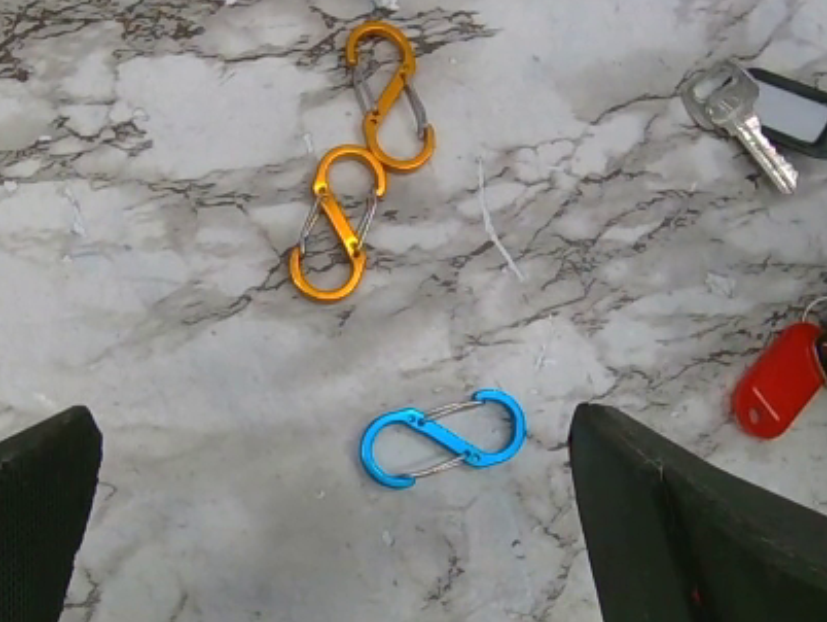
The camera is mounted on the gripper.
(1) Grasp planning: width of the red-headed key at column 784, row 375?
Solution: About 0.9 in.
(2) How far back from the lens is the blue clip at column 470, row 456?
Solution: About 9.5 in.
